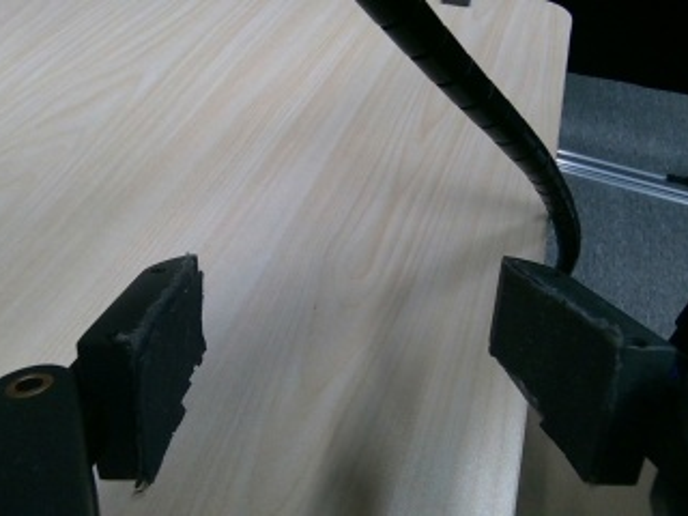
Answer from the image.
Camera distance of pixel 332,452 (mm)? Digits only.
147

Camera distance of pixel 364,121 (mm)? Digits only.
252

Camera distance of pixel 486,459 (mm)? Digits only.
150

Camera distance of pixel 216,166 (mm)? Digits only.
223

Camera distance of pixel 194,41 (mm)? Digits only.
292

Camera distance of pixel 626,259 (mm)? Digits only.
1050

